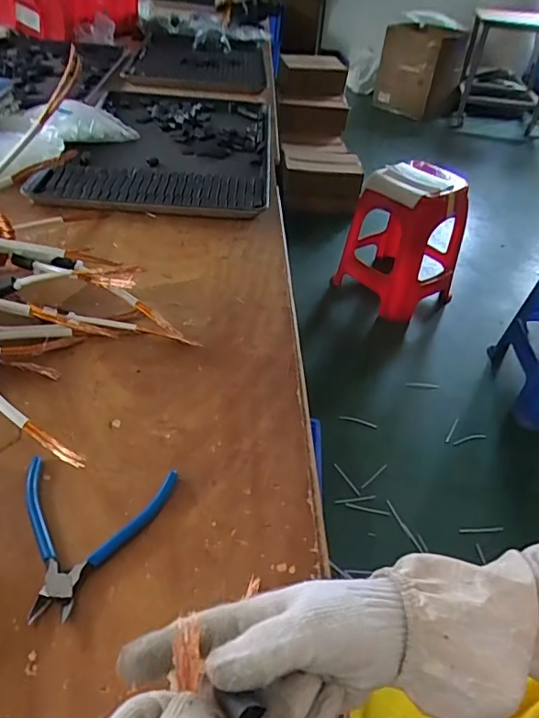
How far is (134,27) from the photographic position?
1.698 m

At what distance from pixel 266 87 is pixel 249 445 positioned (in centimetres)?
117.7

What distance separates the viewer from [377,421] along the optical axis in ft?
5.065

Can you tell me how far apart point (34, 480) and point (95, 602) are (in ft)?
0.406

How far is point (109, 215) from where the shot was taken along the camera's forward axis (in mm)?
820

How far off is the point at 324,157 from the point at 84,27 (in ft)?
4.150

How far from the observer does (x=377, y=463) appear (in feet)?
4.650

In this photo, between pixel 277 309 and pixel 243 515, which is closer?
pixel 243 515

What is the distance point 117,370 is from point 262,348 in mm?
165

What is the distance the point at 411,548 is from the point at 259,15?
195.3cm

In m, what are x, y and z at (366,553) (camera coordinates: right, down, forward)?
(0.229, 0.459, 1.230)

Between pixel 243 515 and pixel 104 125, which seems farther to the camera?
pixel 104 125

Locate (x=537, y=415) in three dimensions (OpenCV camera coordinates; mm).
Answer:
(805, 171, 1572)

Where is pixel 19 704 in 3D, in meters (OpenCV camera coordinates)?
(-0.160, 0.222, 0.332)

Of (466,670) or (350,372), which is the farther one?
(350,372)

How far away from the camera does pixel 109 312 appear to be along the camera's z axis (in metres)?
0.653

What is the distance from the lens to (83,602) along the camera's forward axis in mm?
379

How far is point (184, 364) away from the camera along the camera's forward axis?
0.579 m

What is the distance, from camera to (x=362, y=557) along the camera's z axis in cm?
122.0

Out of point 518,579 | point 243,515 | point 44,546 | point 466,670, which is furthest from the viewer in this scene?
point 243,515

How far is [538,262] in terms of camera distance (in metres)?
2.527

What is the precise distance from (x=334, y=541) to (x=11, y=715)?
98.7 centimetres

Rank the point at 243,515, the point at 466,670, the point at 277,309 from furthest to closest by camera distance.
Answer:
the point at 277,309, the point at 243,515, the point at 466,670
